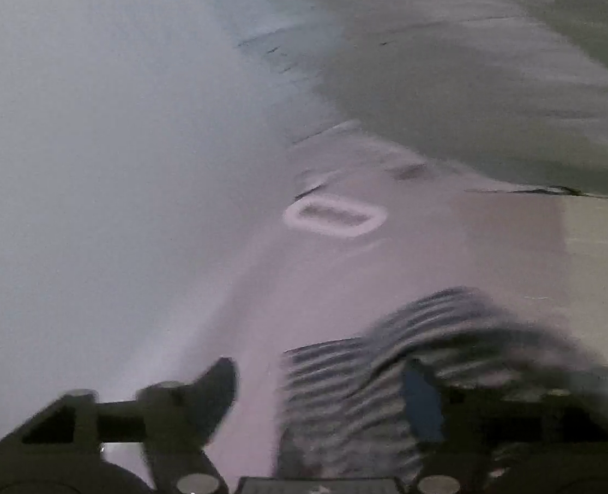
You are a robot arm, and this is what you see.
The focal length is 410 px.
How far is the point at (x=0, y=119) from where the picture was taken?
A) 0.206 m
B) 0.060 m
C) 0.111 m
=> A) 0.206 m
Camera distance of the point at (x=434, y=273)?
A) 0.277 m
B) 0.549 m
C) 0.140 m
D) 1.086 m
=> A) 0.277 m
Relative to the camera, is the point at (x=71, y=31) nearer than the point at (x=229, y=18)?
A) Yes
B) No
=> A) Yes
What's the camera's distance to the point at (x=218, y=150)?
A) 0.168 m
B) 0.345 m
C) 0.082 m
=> B) 0.345 m
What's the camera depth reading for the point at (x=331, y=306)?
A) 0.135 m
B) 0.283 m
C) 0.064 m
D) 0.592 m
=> B) 0.283 m
